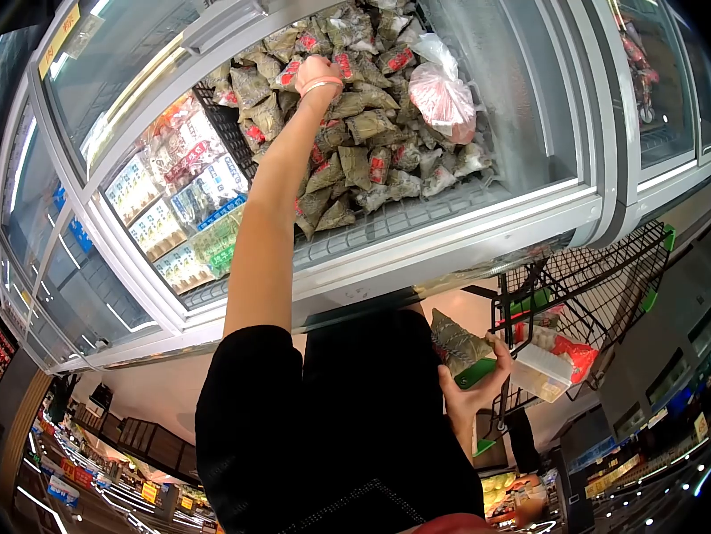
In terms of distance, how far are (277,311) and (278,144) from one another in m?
0.20

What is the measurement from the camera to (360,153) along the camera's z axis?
54.2cm

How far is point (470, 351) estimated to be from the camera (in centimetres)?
31.2

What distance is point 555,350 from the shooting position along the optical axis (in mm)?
488

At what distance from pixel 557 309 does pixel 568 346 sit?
101mm

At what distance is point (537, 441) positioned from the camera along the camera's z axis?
3.73m

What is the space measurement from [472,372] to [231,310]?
0.35m

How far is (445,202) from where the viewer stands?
20.91 inches

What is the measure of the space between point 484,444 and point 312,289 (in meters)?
0.72

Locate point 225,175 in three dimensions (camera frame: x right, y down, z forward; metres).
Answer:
(-0.298, -0.212, 0.555)

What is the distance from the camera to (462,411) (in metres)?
0.32

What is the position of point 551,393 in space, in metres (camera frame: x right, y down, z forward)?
(0.502, 0.319, 0.506)

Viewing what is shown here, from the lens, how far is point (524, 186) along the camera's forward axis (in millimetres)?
410

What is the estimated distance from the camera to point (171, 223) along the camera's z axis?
61.9cm

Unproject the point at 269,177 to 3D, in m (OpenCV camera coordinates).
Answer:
(-0.092, -0.096, 0.273)

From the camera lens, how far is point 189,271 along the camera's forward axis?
718 millimetres

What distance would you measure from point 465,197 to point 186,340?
0.61 metres
